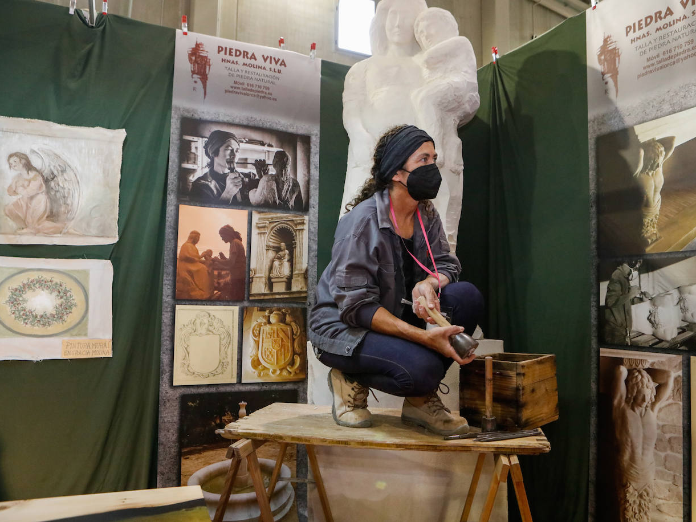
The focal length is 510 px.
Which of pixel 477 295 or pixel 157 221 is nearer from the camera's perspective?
pixel 477 295

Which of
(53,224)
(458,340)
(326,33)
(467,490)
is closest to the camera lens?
(458,340)

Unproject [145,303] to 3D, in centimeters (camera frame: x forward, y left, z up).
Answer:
(317, 126, -26)

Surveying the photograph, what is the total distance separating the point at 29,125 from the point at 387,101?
2.15 metres

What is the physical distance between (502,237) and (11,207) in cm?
312

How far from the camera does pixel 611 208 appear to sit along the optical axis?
295 centimetres

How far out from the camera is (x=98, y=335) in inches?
119

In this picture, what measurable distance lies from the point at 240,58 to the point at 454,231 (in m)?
1.83

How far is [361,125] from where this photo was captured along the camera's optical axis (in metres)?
3.39

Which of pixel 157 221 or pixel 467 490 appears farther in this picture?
pixel 157 221

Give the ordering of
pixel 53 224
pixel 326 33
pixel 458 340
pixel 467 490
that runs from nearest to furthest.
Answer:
pixel 458 340 → pixel 467 490 → pixel 53 224 → pixel 326 33

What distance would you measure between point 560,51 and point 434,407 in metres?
2.49

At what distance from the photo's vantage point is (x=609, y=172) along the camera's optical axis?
297 centimetres

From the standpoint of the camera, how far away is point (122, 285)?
3.12 meters

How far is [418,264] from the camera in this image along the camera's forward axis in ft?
7.28

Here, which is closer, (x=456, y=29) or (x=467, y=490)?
(x=467, y=490)

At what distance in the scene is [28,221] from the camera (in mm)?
2920

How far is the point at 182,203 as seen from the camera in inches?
129

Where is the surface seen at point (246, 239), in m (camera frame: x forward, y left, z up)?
(3.40, 0.68, 0.14)

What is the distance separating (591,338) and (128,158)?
3.01 meters

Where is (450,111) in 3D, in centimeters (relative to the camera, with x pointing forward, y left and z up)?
(329, -66, 96)

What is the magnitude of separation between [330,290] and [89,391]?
180 centimetres

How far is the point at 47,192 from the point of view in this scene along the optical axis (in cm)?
296
